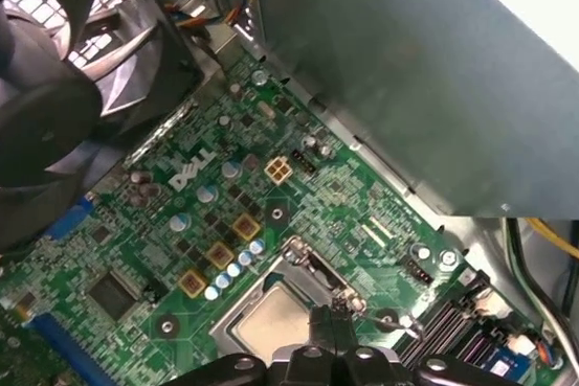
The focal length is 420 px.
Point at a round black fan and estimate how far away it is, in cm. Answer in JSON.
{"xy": [52, 122], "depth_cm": 10.9}
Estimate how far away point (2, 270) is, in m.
0.198
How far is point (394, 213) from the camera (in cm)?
21.1
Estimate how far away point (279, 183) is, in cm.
20.2
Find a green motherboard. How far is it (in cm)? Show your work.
Pixel: (244, 217)
Edge pixels: (117, 383), (363, 162)
Size in pixels = sqrt((363 - 117)^2 + (383 - 162)^2) = 331 px
True size ≈ 16.0 cm
Depth = focal length * true size / size in pixels = 420 * 16.0 / 331 = 20.3 cm
